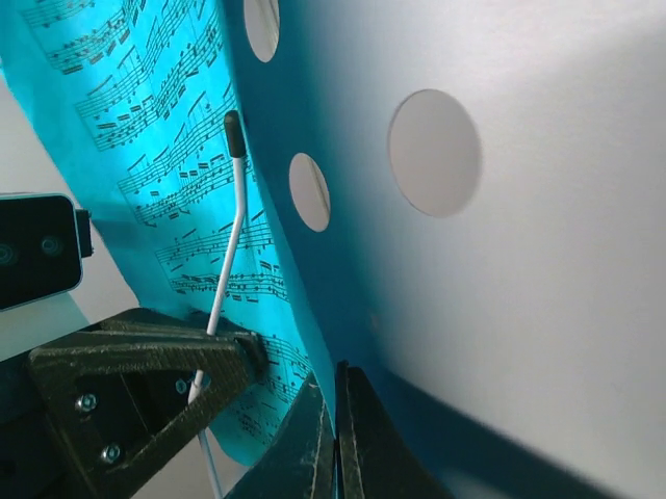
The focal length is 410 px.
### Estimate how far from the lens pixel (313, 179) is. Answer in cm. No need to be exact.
10 cm

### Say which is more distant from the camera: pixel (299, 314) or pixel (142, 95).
pixel (142, 95)

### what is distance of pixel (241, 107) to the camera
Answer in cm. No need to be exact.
11 cm

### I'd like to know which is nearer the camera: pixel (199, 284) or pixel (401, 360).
pixel (401, 360)

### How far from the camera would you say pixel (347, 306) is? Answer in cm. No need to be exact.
10 cm

